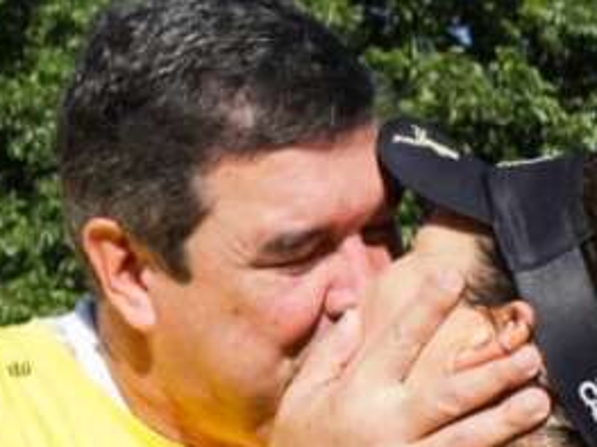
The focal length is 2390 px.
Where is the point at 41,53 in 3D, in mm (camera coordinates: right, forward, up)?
(-2630, 24496, 1746)

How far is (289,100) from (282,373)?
42 centimetres

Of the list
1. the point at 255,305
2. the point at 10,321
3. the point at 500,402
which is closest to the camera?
the point at 500,402

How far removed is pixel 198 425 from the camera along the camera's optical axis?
3655 millimetres

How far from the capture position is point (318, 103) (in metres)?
3.72

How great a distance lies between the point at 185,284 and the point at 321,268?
0.72 feet

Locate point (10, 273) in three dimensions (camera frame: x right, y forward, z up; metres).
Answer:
(-2.77, 22.90, -0.48)

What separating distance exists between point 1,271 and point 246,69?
63.7ft

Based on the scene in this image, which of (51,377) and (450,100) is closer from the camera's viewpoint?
(51,377)

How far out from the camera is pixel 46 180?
23.2 meters

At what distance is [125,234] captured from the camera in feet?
12.4

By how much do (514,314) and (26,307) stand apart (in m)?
18.7

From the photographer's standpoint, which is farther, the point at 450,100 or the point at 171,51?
the point at 450,100

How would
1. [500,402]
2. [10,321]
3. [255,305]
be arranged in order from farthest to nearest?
[10,321], [255,305], [500,402]

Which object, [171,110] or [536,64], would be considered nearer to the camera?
[171,110]

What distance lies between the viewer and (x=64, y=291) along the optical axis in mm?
21839

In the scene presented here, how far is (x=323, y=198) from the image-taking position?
364 centimetres

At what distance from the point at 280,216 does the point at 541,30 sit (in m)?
20.7

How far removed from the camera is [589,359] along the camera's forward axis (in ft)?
9.82

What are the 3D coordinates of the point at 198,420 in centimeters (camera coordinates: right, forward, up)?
(-15, 365, -30)

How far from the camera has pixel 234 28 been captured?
3806mm

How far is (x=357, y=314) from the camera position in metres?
3.35

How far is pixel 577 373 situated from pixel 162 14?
45.1 inches
